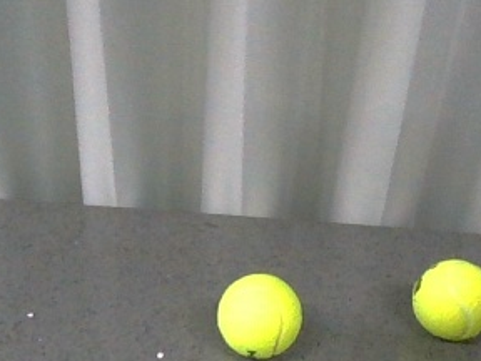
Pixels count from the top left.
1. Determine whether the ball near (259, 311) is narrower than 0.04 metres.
No
